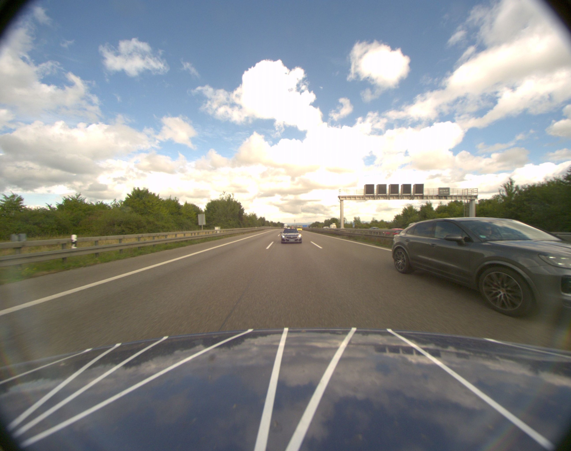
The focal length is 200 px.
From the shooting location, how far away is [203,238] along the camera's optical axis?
19939 mm

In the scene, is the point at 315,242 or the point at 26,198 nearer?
the point at 315,242

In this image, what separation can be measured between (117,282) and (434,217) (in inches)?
2257

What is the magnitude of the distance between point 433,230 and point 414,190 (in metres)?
28.4

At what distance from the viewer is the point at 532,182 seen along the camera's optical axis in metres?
31.0

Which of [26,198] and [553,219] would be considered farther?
[553,219]

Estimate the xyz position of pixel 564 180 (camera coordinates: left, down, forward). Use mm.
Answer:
(-36241, -6183, 26119)

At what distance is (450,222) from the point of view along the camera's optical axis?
4191 centimetres

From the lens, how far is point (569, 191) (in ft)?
73.8

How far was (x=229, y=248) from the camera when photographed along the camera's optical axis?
14.9 m

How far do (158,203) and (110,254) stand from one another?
2262cm

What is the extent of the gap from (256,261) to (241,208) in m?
44.4

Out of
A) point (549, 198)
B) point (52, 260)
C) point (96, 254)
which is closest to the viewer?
point (52, 260)

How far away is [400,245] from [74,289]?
951 cm

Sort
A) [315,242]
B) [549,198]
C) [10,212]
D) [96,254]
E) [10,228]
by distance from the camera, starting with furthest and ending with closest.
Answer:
1. [549,198]
2. [10,212]
3. [10,228]
4. [315,242]
5. [96,254]

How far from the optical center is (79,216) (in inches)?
1248

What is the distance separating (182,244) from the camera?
15.8 meters

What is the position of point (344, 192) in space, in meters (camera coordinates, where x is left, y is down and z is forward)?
(-9.18, -5.64, 31.94)

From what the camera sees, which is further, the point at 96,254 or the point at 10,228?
the point at 10,228

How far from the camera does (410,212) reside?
54.0 metres

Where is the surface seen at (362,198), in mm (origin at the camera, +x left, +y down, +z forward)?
(-11844, -4471, 31172)

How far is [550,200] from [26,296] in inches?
1882

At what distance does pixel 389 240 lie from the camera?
6.88 meters
